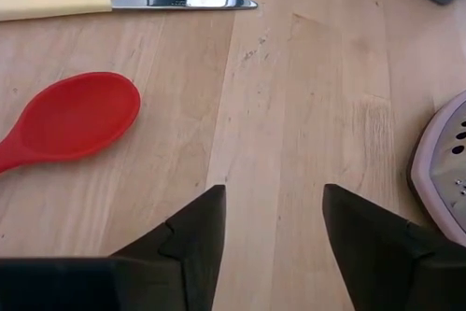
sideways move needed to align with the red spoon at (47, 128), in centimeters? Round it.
left 11 cm
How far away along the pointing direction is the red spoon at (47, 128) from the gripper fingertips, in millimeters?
47 mm
